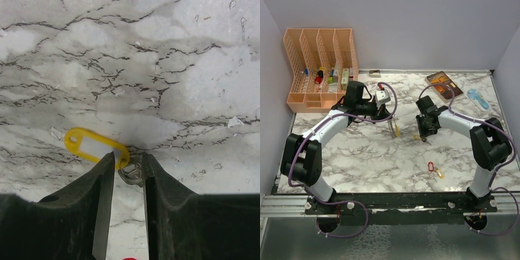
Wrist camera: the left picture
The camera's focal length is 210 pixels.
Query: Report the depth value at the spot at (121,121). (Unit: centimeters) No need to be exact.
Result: 14
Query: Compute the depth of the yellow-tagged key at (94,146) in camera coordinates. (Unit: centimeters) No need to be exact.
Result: 16
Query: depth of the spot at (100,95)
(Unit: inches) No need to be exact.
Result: 5
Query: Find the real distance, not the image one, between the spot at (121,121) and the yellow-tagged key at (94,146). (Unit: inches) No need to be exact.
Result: 1
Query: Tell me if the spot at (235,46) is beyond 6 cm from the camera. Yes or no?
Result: yes
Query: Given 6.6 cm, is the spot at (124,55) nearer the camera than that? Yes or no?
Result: no
